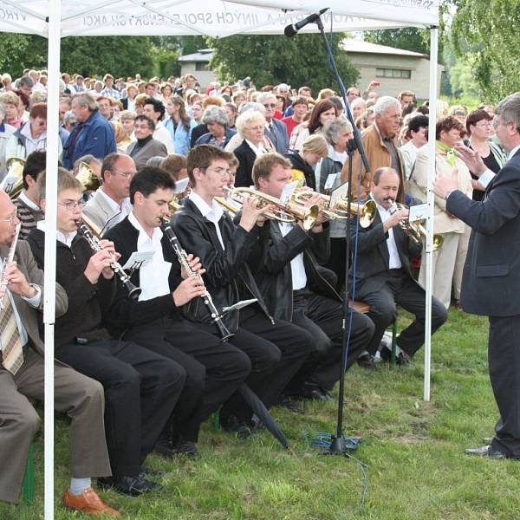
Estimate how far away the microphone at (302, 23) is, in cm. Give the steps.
Opposite edges: (283, 31), (328, 9)
Real span across the view ≈ 29.6 cm
Apparent span = √((328 - 283)² + (31 - 9)²) = 50 px
Focal length ≈ 850 px
Distance = focal length × real span / apparent span = 850 × 29.6 / 50 = 503.2 cm
